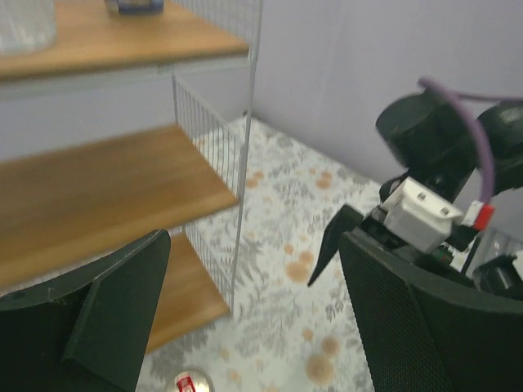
**Question:** Checking alignment with the bottom tier at (x=191, y=301): does the arm go left or right?
**Answer:** Confirmed: left.

**Question:** Measure how far the can at (x=191, y=380) is from the gripper's fingertips.
**Answer:** The can at (x=191, y=380) is 250 millimeters away.

**Question:** Along the viewing direction, how far away is the bottom tier at (x=191, y=301)?
**Answer:** About 517 millimeters.

